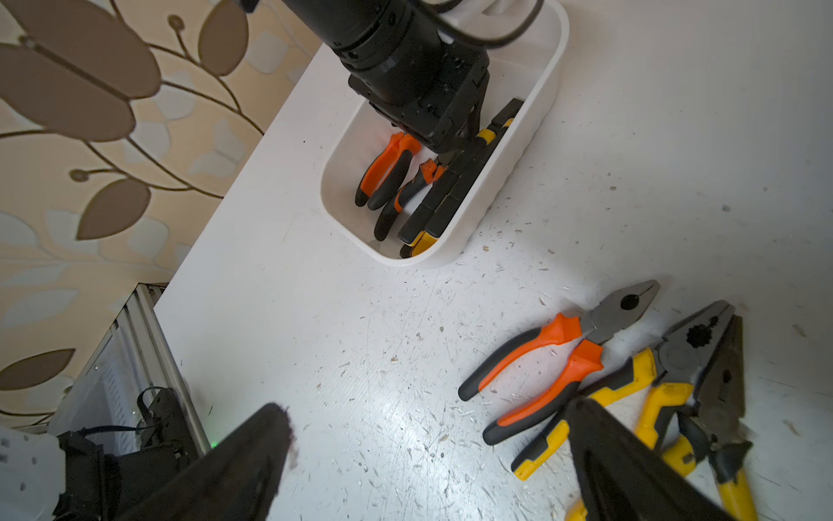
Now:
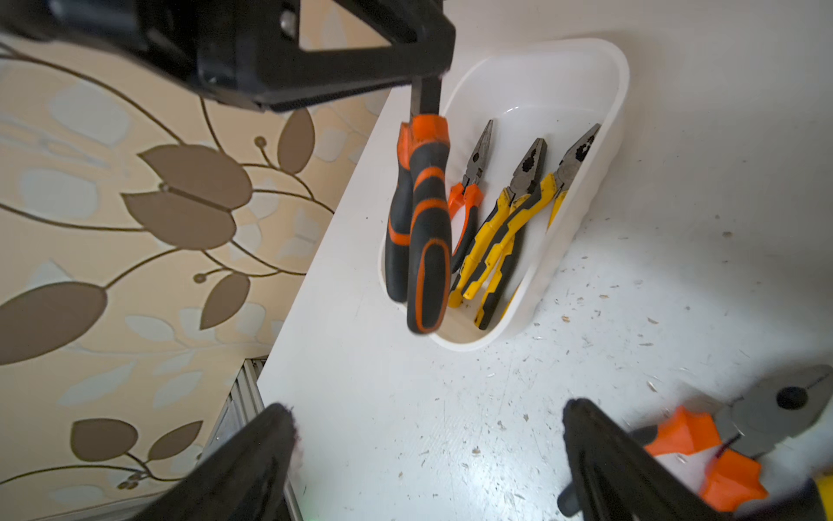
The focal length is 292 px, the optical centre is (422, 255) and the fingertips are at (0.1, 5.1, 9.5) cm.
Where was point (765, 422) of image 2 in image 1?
[611, 318]
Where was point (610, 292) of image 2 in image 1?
[523, 228]
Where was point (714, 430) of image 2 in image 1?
[579, 327]
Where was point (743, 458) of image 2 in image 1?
[593, 344]
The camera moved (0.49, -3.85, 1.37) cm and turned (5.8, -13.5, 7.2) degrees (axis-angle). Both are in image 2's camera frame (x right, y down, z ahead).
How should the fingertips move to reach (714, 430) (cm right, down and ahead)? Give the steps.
Same point in image 1: (579, 327)
Lens distortion: small
Without the rotation = (579, 327) rotated by (-5.8, 13.5, -7.2) degrees = (702, 346)
Parallax in y = 346 − 430 = -84 px
Pixels from centre = 346 − 255 = 91 px
Depth = (focal length × move down − pixels from centre × move ahead) / parallax = (292 × (-3.85) − 91 × 1.37) / (-84) = (-1124.2 − 124.67) / (-84) = -1248.87 / (-84) = 14.9 cm
Right of the camera ≈ 14.9 cm
Down from the camera ≈ 8.4 cm
Offset = (right, down, depth) − fingertips = (14.9, 8.4, 14.9) − (0.1, 5.1, 9.5) = (14.8, 3.3, 5.4) cm
Would the fingertips close on that exact spot? no
